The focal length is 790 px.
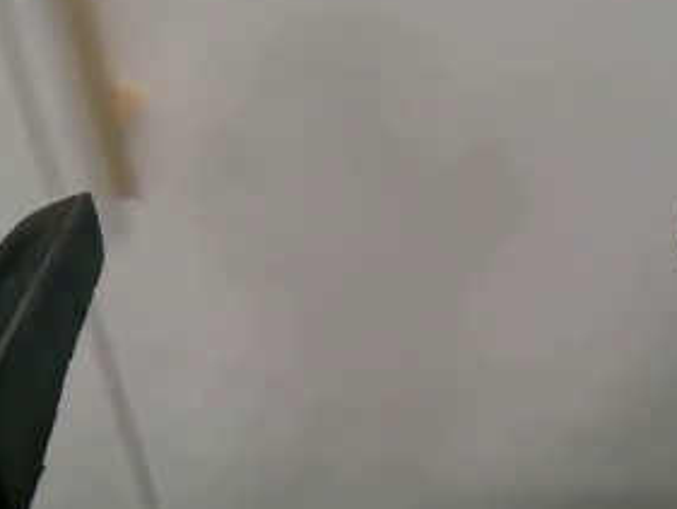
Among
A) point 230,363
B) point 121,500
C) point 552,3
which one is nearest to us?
point 552,3

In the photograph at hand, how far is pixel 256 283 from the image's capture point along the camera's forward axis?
0.33 metres

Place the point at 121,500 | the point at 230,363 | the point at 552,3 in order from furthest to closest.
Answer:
the point at 121,500 → the point at 230,363 → the point at 552,3

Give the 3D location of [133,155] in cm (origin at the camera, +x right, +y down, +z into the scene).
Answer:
(-7.4, -3.6, 28.4)

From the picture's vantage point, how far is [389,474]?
42.5 centimetres

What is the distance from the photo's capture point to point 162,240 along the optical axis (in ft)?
1.02

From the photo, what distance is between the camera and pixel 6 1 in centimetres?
24.5

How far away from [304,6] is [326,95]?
0.03 meters

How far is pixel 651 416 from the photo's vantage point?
0.39 metres

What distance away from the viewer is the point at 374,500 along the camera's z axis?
0.45 metres

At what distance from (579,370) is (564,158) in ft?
0.41

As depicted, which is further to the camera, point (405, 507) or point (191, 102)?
point (405, 507)

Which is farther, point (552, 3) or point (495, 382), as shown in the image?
point (495, 382)

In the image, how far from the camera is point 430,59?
25.6 cm

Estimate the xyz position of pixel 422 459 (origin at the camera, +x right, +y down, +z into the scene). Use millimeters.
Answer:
(44, 108, 416)

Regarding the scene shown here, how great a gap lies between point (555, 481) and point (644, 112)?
0.773ft

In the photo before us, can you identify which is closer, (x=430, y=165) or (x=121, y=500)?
(x=430, y=165)

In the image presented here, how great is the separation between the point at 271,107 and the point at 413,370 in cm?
15.2

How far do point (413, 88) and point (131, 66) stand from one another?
94mm

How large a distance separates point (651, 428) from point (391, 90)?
0.24 m

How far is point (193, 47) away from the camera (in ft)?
0.83

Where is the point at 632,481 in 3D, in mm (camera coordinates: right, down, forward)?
(160, 123, 427)

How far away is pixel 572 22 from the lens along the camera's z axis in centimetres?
24.6
